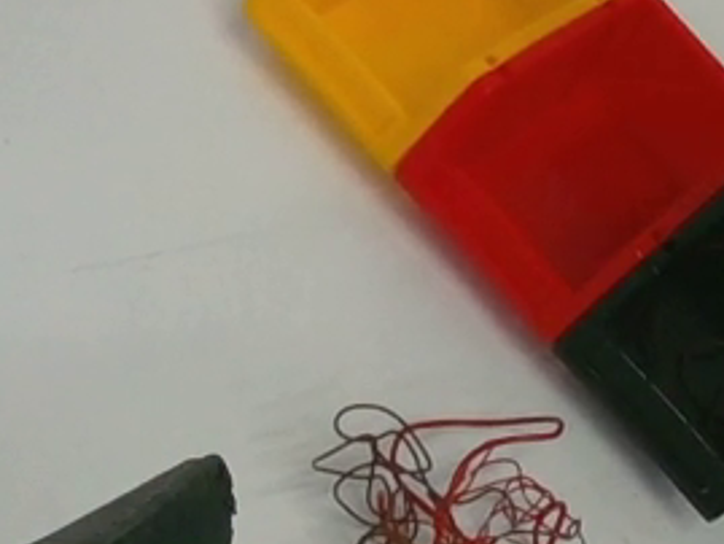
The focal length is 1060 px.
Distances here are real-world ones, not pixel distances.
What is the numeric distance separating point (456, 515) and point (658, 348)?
15.4 centimetres

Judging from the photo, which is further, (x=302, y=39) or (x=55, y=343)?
(x=302, y=39)

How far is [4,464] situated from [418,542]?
0.599 ft

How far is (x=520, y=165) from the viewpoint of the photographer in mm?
604

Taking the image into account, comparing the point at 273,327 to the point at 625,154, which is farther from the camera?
the point at 625,154

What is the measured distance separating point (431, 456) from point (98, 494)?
152mm

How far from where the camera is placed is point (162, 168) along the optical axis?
0.55 meters

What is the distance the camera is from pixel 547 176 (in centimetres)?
60.4

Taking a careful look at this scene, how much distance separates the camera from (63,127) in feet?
1.81

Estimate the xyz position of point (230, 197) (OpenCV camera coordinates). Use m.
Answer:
(-0.064, -0.036, 0.554)

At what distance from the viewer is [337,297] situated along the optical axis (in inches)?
21.34

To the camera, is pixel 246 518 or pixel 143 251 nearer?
pixel 246 518

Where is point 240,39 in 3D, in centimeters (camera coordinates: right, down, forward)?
(-6.3, -12.5, 60.2)

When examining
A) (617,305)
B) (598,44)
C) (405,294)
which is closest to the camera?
(617,305)

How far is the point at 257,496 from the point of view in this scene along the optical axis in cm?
48.5

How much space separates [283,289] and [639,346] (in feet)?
0.61

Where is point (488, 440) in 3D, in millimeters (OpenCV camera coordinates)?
(63, 83, 518)

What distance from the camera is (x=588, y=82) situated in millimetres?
634

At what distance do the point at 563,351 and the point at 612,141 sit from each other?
0.543 ft

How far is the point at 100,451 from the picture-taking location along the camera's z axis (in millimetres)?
481

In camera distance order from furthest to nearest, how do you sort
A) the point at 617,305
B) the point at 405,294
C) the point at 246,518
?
the point at 405,294 → the point at 617,305 → the point at 246,518

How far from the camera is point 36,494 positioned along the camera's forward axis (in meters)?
0.47

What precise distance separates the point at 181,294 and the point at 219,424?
2.65 inches
